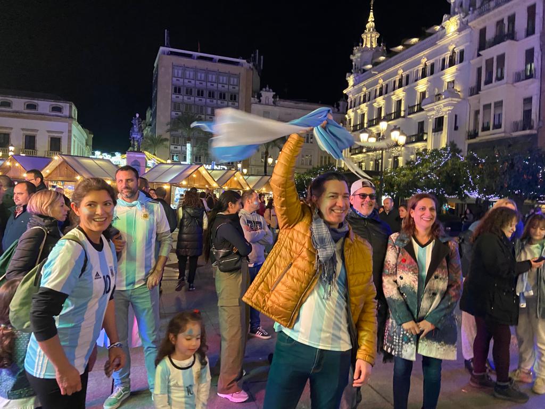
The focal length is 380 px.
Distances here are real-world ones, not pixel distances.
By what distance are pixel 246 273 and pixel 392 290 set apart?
1506 mm

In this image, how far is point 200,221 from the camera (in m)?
8.39

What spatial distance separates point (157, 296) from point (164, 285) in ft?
16.3

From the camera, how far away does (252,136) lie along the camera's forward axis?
2211 millimetres

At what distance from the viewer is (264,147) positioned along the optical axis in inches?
2208

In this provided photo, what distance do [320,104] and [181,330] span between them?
76207 mm

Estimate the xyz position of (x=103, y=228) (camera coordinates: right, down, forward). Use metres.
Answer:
(-0.98, 0.14, 2.19)

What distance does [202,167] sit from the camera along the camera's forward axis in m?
20.5

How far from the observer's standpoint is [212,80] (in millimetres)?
69500

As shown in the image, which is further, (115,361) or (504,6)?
(504,6)

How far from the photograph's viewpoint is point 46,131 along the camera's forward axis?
53.0 meters

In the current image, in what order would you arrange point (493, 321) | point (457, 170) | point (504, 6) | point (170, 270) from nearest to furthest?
point (493, 321) < point (170, 270) < point (457, 170) < point (504, 6)

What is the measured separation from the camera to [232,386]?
3615 millimetres

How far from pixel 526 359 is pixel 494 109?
32.1 meters

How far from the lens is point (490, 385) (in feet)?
13.1

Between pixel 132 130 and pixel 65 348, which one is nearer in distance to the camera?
pixel 65 348

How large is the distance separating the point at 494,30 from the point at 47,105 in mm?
54452

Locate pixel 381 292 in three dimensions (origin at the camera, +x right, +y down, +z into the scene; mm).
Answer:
(973, 783, 3393)

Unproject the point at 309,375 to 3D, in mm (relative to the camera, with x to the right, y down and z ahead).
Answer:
(217, 1005, 2229)

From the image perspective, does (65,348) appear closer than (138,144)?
Yes

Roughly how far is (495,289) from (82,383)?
374cm

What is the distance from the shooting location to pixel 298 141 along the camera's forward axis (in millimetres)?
2164

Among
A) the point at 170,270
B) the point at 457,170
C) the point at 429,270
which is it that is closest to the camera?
the point at 429,270
